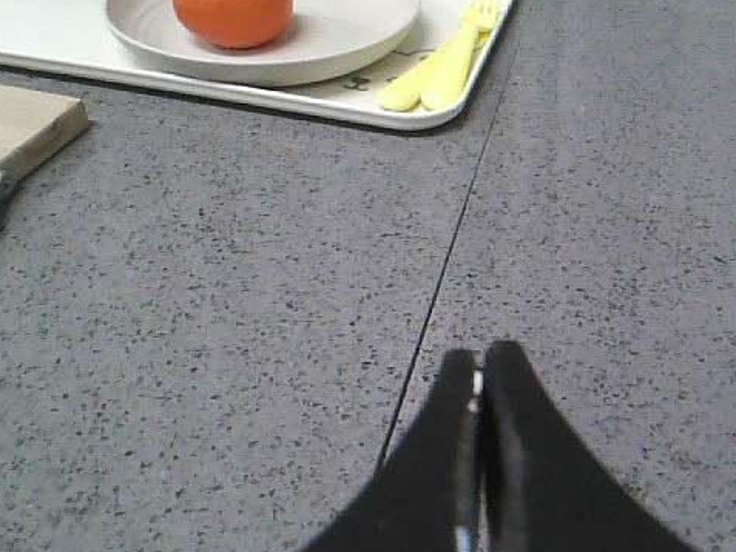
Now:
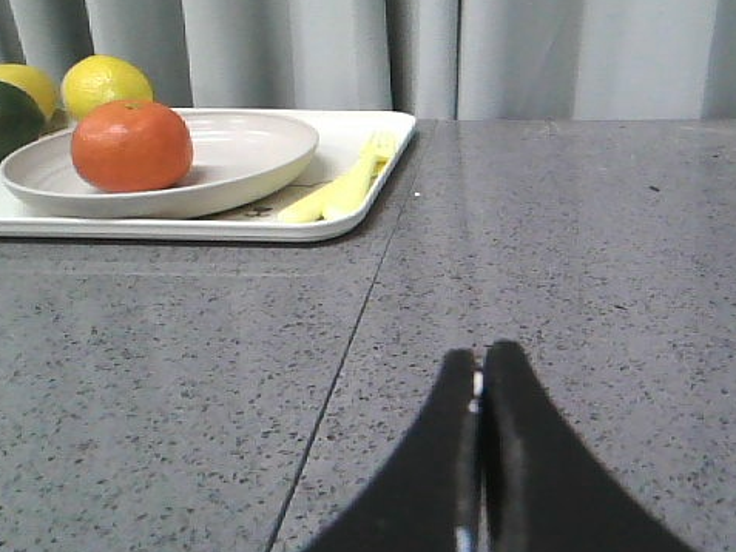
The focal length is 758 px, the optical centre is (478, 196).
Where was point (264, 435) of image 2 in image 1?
[364, 366]
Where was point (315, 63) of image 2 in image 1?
out of view
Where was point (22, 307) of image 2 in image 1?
[132, 174]
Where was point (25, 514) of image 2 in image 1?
[148, 423]
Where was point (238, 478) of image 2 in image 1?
[340, 413]
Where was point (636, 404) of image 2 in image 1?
[725, 387]
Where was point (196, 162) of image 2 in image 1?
[295, 11]
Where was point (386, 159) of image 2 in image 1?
[488, 30]
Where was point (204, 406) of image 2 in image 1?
[307, 322]
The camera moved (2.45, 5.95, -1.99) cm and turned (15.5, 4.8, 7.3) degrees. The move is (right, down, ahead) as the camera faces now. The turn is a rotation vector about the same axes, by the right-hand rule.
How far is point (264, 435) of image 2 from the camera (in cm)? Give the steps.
Same point in image 1: (364, 366)
Lens distortion: small
With the camera's turn undone = (364, 366) rotated by (-15.5, -4.8, -7.3) degrees = (321, 626)
Shift in y = 626 - 435 = 191 px
Pixels from centre = 626 - 196 = 430 px
Depth = (focal length * move down - pixels from centre * move ahead) / shift = (758 * 5.95 - 430 * (-1.99)) / 191 = (4510.1 - (-855.7)) / 191 = 5365.8 / 191 = 28.1 cm
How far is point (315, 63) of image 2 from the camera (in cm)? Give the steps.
Same point in image 1: out of view, so can't triangulate
Depth ≈ 71.7 cm
